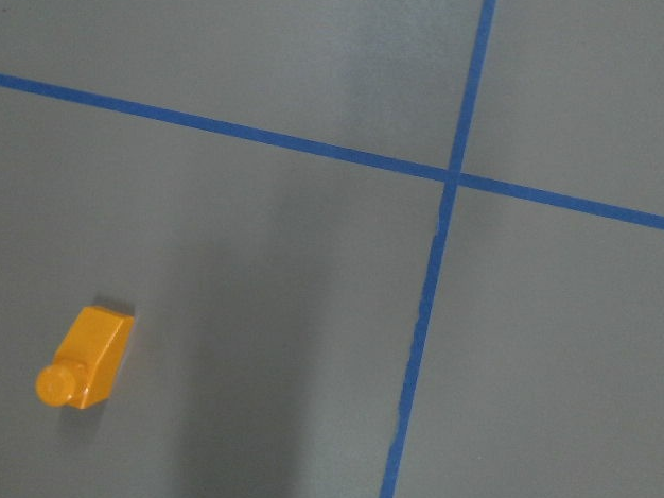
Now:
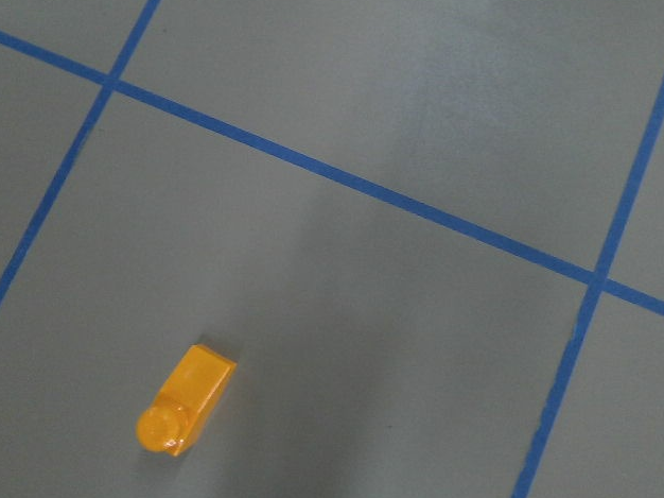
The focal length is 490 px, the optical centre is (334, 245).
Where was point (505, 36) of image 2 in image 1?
out of view
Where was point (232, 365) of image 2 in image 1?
[127, 319]
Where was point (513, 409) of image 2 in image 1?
[394, 307]
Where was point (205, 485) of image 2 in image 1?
[126, 432]
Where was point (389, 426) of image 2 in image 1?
[285, 345]
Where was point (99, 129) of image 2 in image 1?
out of view
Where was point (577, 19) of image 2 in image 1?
out of view
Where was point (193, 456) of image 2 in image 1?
[111, 408]
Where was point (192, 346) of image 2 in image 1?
[84, 308]
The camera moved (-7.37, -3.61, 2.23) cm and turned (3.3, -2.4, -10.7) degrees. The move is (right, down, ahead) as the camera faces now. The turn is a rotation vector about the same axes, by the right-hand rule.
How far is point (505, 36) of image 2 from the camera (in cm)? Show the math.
Match in image 1: out of view, so can't triangulate
Depth by eye ≈ 36.8 cm
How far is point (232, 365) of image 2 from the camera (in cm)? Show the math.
Match in image 1: (127, 319)
Lens distortion: small
Corrected for the turn = (127, 319) rotated by (-3.3, 2.4, 10.7) degrees = (137, 309)
Parallax in x = 137 - 232 = -95 px
Pixels from centre = 137 - 334 = -197 px
Depth = (focal length · move right - pixels from centre · move ahead) / parallax = (490 · (-7.37) - (-197) · 2.23) / (-95) = (-3611.3 - (-439.31)) / (-95) = -3171.99 / (-95) = 33.4 cm
